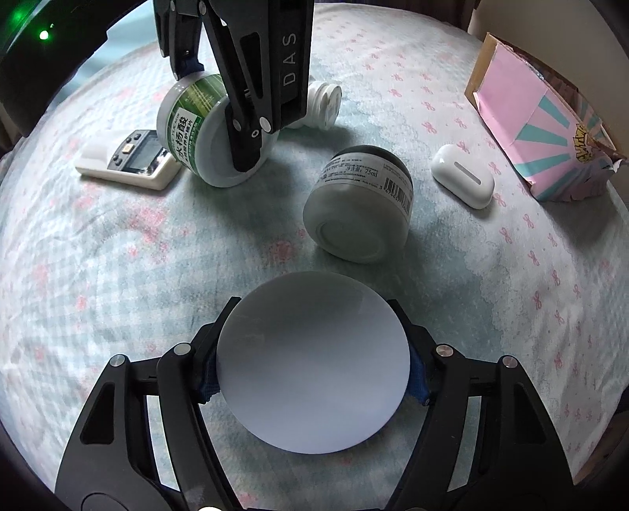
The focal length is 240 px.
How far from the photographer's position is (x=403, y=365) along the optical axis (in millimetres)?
72

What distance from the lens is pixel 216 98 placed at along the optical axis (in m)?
0.10

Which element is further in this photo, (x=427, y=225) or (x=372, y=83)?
(x=372, y=83)

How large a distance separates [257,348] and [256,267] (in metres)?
0.06

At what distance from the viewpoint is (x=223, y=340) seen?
0.249ft

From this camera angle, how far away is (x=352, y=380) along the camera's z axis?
7.0 centimetres

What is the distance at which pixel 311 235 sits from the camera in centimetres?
13.0

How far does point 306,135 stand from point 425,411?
206 mm

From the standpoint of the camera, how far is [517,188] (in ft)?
0.55

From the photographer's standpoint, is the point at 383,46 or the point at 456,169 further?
the point at 383,46

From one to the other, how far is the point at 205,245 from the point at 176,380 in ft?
0.31

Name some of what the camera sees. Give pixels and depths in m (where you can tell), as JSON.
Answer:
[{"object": "pink carton", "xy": [543, 130]}, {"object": "earbud case", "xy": [464, 181], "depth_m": 0.152}, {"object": "floral bedspread", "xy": [118, 275], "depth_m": 0.126}, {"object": "white-lidded jar", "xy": [313, 377], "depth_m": 0.071}, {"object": "grey jar", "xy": [362, 208], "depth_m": 0.102}]

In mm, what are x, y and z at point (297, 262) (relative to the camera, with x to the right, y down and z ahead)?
(-10, 12, 136)

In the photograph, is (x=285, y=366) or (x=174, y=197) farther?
(x=174, y=197)

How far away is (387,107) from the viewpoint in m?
0.20

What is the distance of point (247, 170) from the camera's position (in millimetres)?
138

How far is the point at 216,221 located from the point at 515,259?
0.22 metres

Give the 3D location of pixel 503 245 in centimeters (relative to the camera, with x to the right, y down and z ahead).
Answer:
(14.2, 0.3, 14.2)
